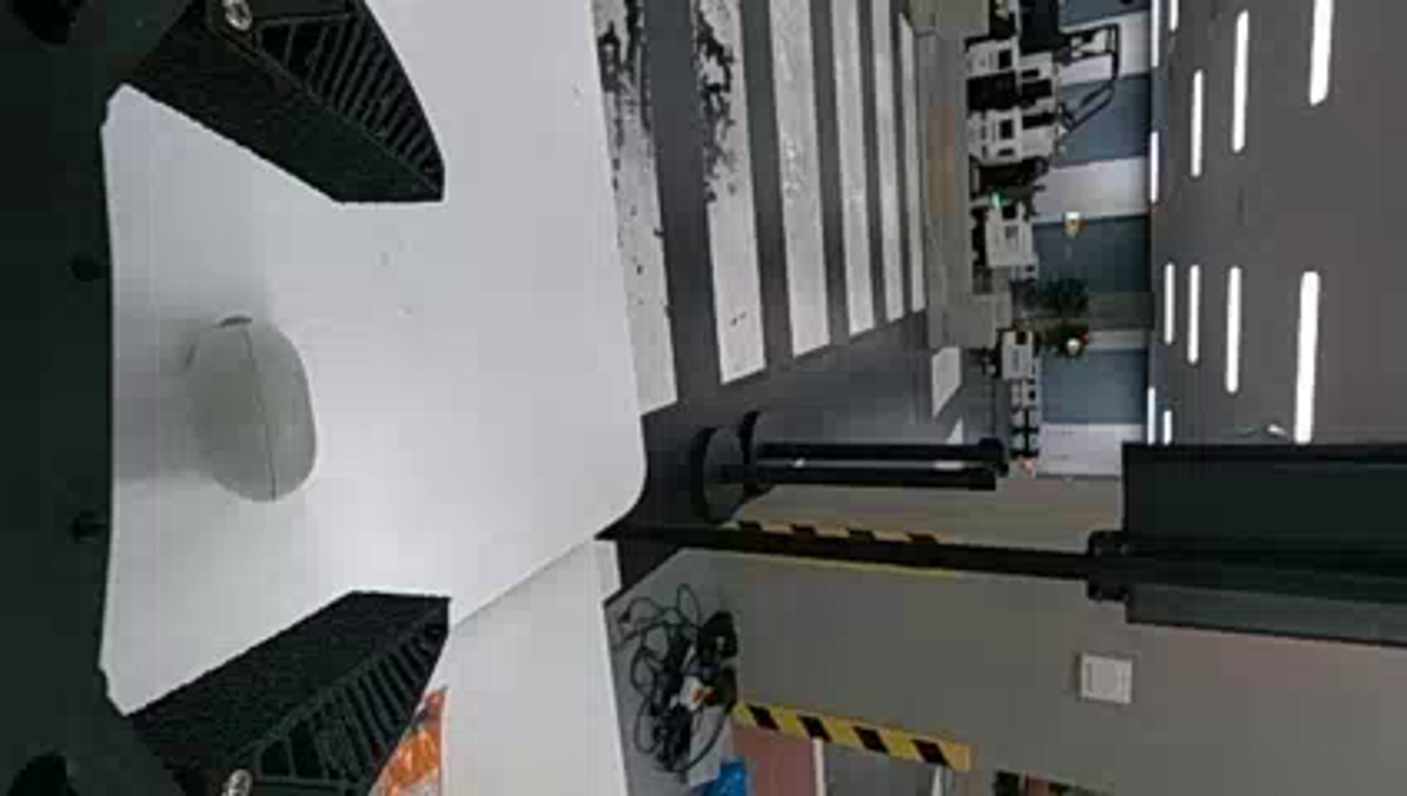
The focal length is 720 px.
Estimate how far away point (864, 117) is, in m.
4.29
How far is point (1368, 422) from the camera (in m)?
4.12
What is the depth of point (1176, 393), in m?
10.24
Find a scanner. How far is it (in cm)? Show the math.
Position in the image: (257, 412)
Edge pixels: (234, 316), (264, 499)
Span in pixels = √((264 - 234)² + (499 - 316)²) = 185 px
Actual span ≈ 6.6 cm
Depth = focal length · actual span / span in pixels = 720 · 6.6 / 185 = 25.7 cm
